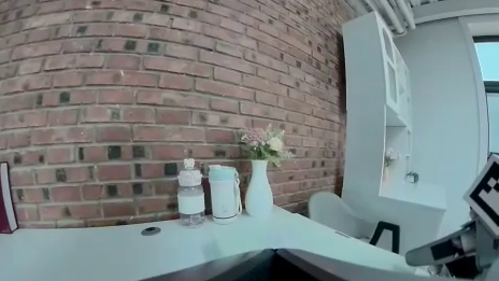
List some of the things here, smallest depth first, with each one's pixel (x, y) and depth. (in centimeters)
clear plastic bottle: [190, 192]; 43.9 cm
flower bouquet: [260, 144]; 50.3 cm
white flower vase: [259, 196]; 55.0 cm
white chair: [327, 209]; 75.3 cm
white cabinet: [376, 187]; 79.9 cm
flower bouquet: [390, 155]; 117.8 cm

